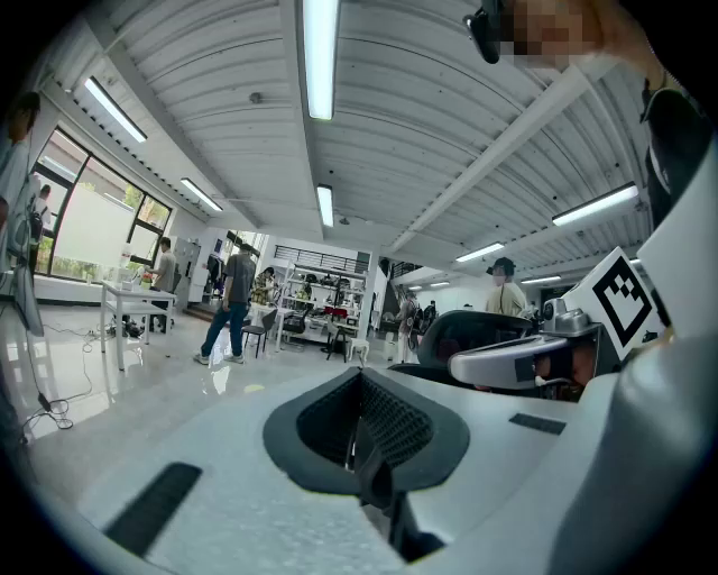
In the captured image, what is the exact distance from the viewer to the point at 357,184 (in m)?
2.43

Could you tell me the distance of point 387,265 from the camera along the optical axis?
5.43 metres

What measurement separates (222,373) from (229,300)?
91.7 centimetres

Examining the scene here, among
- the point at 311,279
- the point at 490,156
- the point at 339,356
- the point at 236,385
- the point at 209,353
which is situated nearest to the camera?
the point at 490,156

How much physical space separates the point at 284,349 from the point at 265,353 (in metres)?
0.48

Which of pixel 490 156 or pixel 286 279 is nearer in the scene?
pixel 490 156

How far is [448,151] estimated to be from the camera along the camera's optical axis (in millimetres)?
1487

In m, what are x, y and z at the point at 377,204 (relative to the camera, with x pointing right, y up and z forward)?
(0.354, 1.411, 2.886)

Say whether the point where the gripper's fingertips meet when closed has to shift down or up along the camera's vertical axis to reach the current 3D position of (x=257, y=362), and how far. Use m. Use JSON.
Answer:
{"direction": "down", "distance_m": 1.146}

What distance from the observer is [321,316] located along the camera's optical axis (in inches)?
159.23

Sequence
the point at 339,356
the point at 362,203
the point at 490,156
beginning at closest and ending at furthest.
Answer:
the point at 490,156
the point at 362,203
the point at 339,356

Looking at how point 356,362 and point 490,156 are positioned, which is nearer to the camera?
point 490,156

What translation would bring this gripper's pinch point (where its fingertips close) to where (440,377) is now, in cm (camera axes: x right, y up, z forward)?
(19.1, -17.6, 24.5)

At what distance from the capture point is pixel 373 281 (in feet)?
14.60

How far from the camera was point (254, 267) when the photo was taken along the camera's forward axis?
7.117 ft

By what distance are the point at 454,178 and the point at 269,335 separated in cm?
470.8

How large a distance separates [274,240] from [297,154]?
3847 mm

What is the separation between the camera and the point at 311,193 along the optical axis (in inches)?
97.32

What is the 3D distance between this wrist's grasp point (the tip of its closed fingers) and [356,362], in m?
3.44

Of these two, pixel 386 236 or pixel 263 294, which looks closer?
pixel 263 294

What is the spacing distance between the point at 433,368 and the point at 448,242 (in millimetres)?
3880

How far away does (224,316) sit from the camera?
186.1 cm

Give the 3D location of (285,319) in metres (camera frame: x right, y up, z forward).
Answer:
(-1.530, -0.773, 3.381)

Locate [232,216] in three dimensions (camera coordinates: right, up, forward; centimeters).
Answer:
(-370.1, 198.2, 415.9)

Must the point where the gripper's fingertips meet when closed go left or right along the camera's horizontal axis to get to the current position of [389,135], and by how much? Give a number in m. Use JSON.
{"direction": "right", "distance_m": 0.339}

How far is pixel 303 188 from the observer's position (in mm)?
2639

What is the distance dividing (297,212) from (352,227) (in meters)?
1.32
